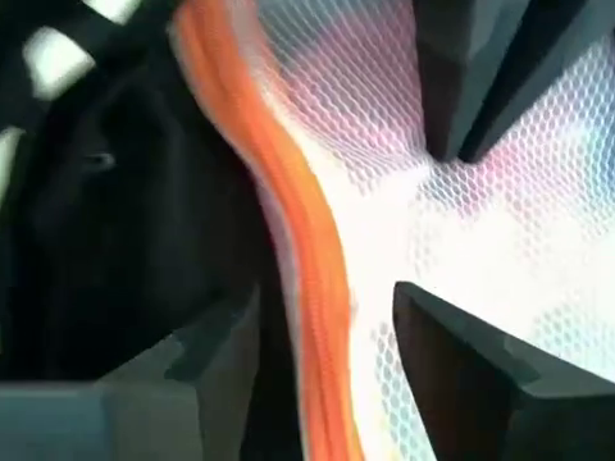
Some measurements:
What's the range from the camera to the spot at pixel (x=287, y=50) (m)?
0.124 metres
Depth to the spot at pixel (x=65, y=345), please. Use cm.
9.7 centimetres
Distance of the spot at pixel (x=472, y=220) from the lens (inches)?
5.7 inches
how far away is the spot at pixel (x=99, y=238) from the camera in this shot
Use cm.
10.4 centimetres
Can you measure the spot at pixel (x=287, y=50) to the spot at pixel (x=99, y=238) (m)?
0.077 metres
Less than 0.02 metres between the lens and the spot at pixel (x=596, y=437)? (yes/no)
No
